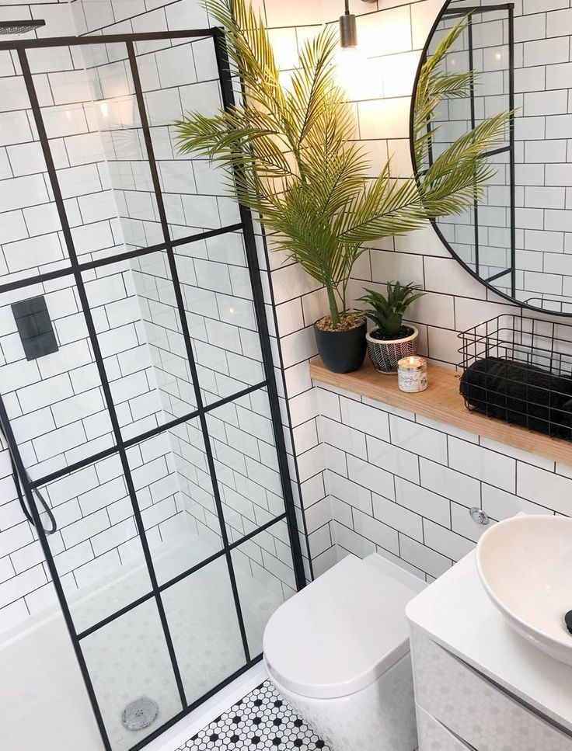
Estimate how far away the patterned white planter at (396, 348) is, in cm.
196.2
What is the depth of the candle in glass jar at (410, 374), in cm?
185.8
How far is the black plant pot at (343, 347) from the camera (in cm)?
201.4
